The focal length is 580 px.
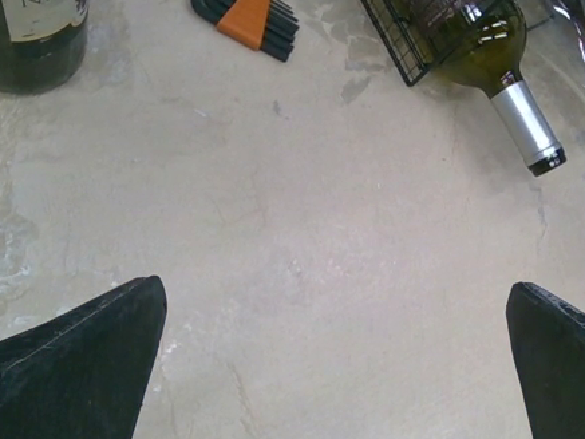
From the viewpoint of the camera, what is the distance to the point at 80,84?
37.0cm

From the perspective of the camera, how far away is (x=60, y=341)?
0.339ft

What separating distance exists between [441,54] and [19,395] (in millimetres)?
382

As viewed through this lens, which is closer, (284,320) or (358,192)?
(284,320)

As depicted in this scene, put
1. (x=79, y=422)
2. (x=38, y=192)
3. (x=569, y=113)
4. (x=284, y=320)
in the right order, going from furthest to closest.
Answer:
(x=569, y=113) > (x=284, y=320) > (x=38, y=192) > (x=79, y=422)

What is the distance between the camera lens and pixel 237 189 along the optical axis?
1.265ft

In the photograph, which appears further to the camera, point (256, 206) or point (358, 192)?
point (358, 192)

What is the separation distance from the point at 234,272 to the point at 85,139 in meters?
0.121

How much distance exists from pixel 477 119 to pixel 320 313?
0.704ft

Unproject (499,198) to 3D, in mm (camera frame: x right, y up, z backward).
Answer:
(169, 17, -453)

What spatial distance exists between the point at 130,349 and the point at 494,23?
1.191ft

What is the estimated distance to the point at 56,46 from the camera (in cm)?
31.7

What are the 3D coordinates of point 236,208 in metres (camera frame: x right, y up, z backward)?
(-0.035, 0.008, -0.382)

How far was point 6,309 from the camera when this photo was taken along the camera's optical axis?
32.9 centimetres

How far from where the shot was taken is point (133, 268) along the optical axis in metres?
0.354

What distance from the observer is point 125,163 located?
367mm

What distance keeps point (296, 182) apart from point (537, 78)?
0.264 meters

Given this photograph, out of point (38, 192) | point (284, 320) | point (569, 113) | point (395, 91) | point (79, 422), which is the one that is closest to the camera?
point (79, 422)

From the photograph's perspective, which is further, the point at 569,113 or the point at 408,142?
the point at 569,113

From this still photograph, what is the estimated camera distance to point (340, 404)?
37.2 centimetres

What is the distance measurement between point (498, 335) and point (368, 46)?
0.803 feet

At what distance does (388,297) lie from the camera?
40.1 centimetres

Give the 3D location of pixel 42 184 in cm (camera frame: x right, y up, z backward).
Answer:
(-14.2, 2.1, -35.0)
